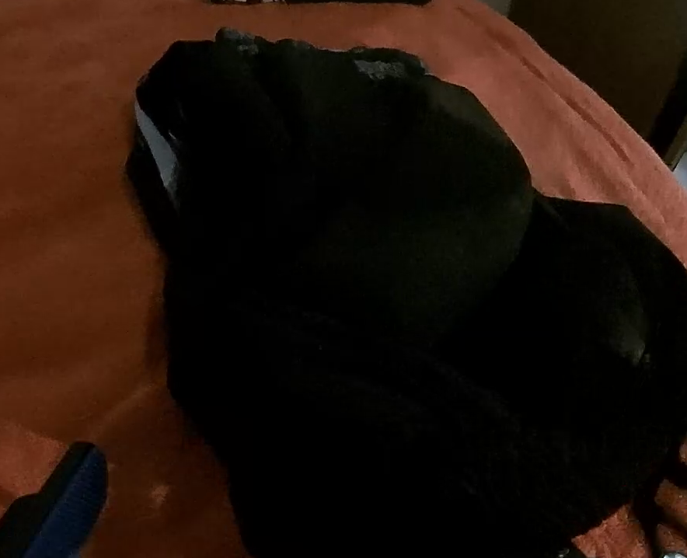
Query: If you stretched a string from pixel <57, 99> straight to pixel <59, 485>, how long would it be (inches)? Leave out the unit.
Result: 15.1
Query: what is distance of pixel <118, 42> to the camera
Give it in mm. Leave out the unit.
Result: 421
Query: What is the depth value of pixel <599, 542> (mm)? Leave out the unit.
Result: 208
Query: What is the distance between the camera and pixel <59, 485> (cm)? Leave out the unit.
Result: 8.2
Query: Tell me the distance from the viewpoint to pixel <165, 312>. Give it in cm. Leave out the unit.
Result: 23.3
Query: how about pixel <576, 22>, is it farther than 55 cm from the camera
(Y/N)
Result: Y
